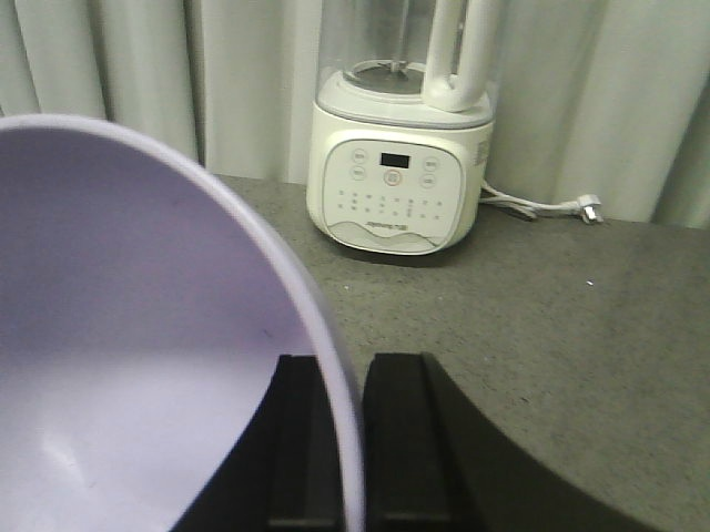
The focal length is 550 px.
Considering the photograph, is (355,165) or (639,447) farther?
(355,165)

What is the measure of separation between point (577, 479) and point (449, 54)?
0.40m

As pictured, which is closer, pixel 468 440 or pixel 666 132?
pixel 468 440

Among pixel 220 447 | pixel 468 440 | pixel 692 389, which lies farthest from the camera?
pixel 692 389

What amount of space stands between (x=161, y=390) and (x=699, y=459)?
1.416ft

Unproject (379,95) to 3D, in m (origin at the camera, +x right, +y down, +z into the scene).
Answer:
(0.027, -0.157, 0.568)

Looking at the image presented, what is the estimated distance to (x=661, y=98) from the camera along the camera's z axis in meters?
0.67

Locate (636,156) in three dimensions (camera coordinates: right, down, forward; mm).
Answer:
(360, -115, 705)

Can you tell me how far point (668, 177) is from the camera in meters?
0.73

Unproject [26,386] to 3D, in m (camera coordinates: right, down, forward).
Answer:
(-0.092, 0.039, 0.156)

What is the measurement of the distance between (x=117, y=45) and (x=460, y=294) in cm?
56.5

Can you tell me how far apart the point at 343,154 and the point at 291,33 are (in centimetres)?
23.6

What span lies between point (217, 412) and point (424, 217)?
0.45 meters

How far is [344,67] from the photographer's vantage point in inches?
24.56

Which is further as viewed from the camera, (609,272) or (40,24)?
(40,24)

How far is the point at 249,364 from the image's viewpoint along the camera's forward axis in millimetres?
147

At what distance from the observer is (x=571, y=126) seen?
0.71 meters

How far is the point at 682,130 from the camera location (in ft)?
2.22

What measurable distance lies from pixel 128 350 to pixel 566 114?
66.9cm

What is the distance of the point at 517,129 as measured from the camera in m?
0.71

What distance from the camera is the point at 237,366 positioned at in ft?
0.48

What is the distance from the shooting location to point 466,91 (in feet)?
1.77

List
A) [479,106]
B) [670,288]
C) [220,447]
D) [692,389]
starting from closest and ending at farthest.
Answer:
[220,447] → [692,389] → [479,106] → [670,288]
